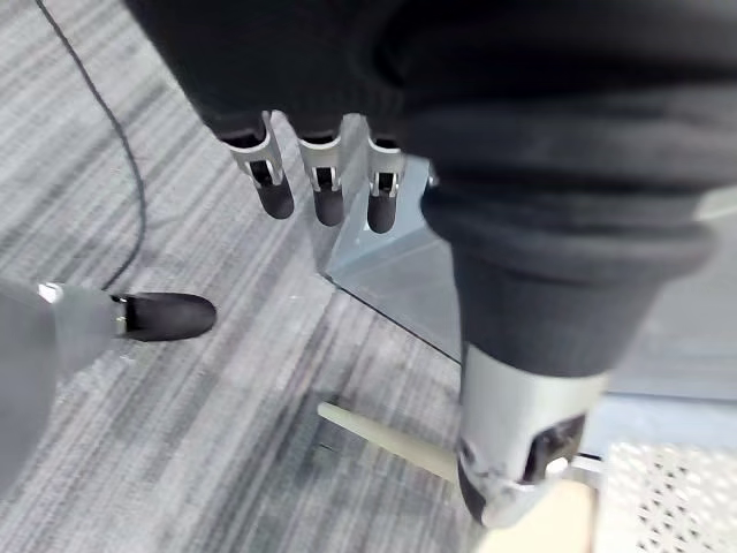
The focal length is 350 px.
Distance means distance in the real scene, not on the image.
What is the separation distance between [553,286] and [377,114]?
4.1 cm

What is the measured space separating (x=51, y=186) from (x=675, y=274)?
2.178ft

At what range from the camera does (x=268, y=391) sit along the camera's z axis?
577 millimetres

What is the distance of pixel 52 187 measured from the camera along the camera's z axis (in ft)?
1.573

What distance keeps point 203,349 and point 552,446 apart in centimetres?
54.5

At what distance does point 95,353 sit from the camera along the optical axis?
37.1 cm

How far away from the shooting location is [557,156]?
0.049m

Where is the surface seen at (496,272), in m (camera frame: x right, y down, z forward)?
(0.023, -0.003, 0.066)

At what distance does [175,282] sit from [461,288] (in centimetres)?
55.9

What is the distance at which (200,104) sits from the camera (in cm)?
7.9

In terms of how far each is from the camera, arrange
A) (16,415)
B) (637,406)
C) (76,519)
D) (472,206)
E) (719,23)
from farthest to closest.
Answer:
1. (637,406)
2. (76,519)
3. (16,415)
4. (472,206)
5. (719,23)

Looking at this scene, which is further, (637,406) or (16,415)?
(637,406)

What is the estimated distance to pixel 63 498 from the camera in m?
0.437

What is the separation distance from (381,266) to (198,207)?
0.312m

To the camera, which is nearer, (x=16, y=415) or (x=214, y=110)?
(x=214, y=110)

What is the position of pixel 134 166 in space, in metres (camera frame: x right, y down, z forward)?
(-0.365, -0.182, 0.528)

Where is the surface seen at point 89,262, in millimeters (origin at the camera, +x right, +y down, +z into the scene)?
(-398, -35, 486)

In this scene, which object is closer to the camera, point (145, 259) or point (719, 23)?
point (719, 23)

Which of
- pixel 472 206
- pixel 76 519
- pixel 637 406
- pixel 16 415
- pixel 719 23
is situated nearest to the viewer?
pixel 719 23

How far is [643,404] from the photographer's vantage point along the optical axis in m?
0.588

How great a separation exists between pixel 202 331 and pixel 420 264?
34.3cm

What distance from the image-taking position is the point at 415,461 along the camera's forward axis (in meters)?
0.395

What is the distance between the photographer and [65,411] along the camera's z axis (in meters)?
0.450
